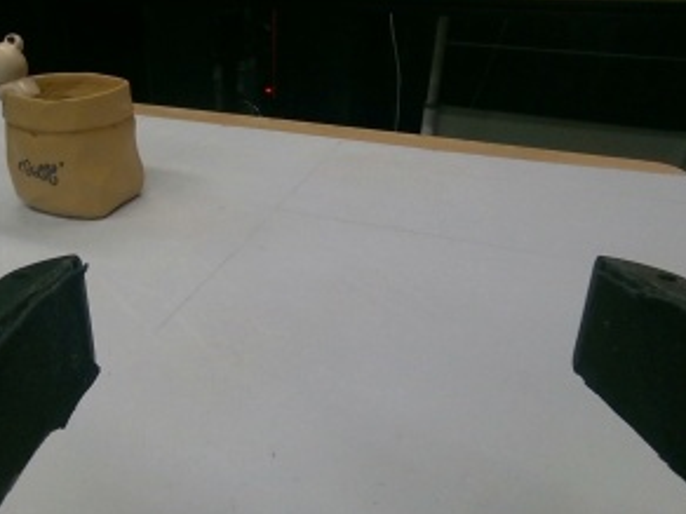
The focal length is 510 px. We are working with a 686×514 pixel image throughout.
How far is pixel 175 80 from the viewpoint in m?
1.514

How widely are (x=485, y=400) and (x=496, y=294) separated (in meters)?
0.074

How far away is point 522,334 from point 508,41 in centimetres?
159.5

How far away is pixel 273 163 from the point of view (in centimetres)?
40.9

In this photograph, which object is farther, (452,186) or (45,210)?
(452,186)

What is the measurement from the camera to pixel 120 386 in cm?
19.5

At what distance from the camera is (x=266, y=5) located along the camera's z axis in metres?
1.122

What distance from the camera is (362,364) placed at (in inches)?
8.43

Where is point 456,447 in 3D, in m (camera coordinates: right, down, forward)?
(0.039, 0.066, 0.181)

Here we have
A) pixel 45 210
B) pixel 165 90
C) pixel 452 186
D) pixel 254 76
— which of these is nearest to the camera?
pixel 45 210

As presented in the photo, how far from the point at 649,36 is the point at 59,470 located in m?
1.784

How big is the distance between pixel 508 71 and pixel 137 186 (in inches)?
61.46

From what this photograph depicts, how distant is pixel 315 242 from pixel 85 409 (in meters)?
0.156

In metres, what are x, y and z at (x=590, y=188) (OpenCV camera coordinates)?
(0.174, -0.048, 0.380)

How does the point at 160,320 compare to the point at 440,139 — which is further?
the point at 440,139

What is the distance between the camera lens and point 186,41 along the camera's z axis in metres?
1.504

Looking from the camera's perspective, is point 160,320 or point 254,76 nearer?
point 160,320

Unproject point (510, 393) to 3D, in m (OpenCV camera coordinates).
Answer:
(0.065, 0.053, 0.206)

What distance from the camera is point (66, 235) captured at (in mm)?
294

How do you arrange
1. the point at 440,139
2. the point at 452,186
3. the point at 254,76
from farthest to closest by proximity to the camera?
the point at 254,76
the point at 440,139
the point at 452,186

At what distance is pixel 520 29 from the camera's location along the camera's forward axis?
1.590 m

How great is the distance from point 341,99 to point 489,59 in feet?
1.551

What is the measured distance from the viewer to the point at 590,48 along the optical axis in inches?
61.76
